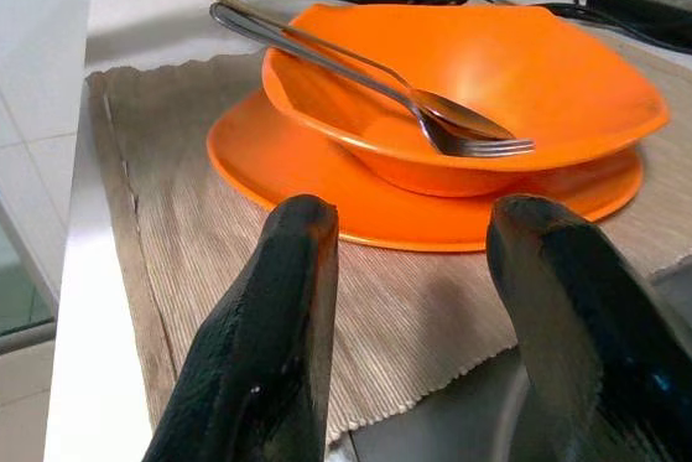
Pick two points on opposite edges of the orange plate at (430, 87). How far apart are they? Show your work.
Real size ≈ 18.4 cm
Endpoints: (264, 86), (655, 89)
Apparent size = sqrt((655 - 264)^2 + (89 - 86)^2) = 391 px
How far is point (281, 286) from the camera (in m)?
0.068
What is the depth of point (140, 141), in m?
0.293
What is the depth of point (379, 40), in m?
0.318
